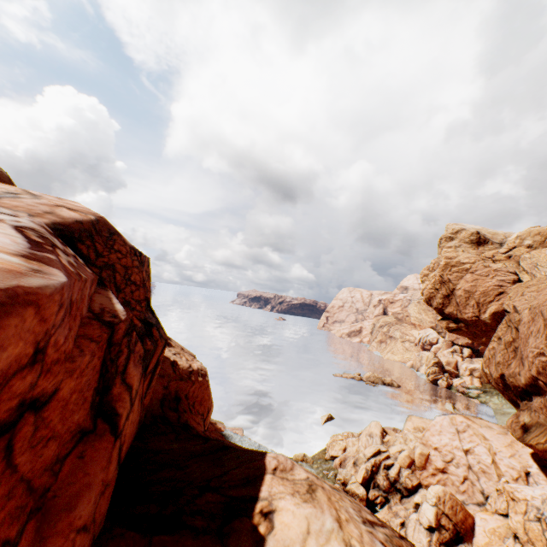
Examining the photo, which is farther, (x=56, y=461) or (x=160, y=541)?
(x=160, y=541)

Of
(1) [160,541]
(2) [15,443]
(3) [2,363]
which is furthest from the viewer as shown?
(1) [160,541]

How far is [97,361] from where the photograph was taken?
639 cm

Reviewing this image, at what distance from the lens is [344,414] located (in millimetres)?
51000

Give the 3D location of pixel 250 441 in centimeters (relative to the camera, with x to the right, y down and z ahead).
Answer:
(-315, 2333, 3800)

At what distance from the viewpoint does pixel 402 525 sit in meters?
24.6

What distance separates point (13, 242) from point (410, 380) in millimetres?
92423

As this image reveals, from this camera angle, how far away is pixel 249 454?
386 inches

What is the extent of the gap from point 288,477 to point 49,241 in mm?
9385

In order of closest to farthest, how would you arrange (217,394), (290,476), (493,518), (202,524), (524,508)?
1. (202,524)
2. (290,476)
3. (524,508)
4. (493,518)
5. (217,394)

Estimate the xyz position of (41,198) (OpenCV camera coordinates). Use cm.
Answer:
(-821, -264, 967)

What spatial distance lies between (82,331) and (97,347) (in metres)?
0.51

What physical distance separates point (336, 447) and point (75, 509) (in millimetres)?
37329

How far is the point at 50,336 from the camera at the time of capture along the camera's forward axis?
14.1 ft

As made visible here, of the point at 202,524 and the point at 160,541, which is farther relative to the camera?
the point at 202,524

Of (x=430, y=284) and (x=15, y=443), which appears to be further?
(x=430, y=284)

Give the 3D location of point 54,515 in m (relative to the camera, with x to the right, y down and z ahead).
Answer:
(-3.93, 4.34, 4.90)

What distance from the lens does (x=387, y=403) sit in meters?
59.3

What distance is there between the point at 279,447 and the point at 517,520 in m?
25.2

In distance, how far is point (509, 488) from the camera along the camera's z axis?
21906 mm

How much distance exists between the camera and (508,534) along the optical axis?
848 inches

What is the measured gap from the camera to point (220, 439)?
13.1m

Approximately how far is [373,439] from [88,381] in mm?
36977
